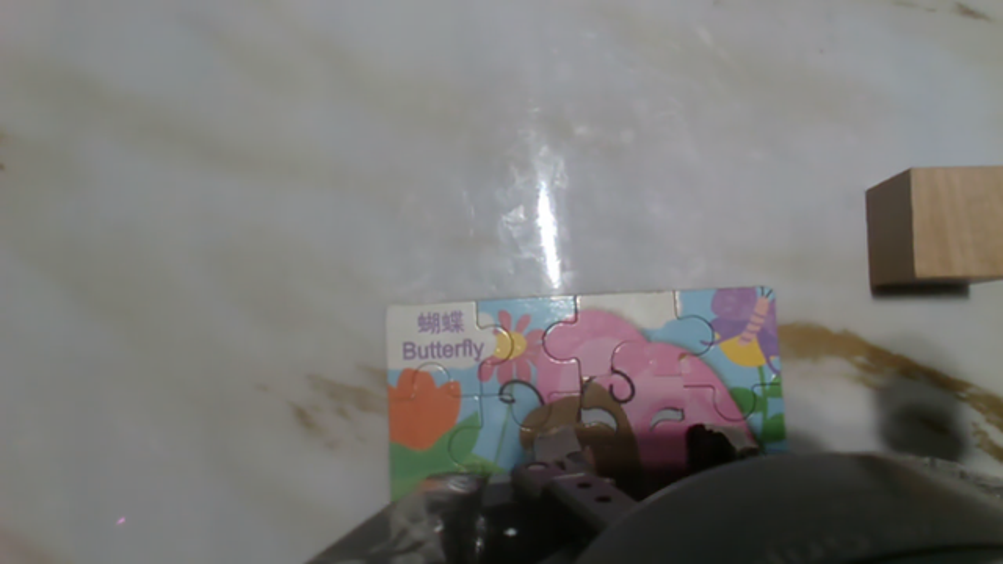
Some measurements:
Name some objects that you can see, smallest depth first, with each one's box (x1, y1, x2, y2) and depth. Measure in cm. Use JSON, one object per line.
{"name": "wooden block", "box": [867, 166, 1003, 288], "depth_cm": 19.0}
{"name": "butterfly jigsaw puzzle", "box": [387, 287, 787, 498], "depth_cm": 22.1}

